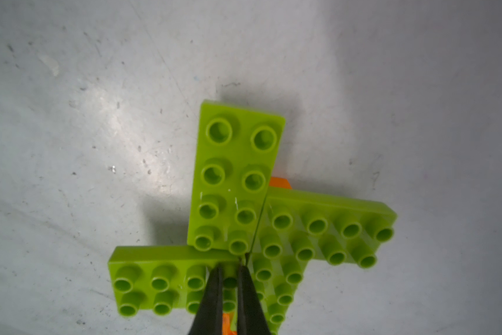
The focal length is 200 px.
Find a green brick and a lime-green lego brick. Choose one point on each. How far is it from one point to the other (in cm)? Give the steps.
Green brick: at (336, 230), depth ≈ 9.0 cm
Lime-green lego brick: at (159, 276), depth ≈ 8.9 cm
Gap in the image plane ≈ 8.3 cm
Depth gap = 9.0 − 8.9 = 0.1 cm
Total distance = √(gap in the image plane² + depth gap²) = √(8.3² + 0.1²) = 8.3 cm
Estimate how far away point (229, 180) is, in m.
0.079
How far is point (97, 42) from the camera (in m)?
0.079
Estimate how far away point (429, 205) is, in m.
0.115
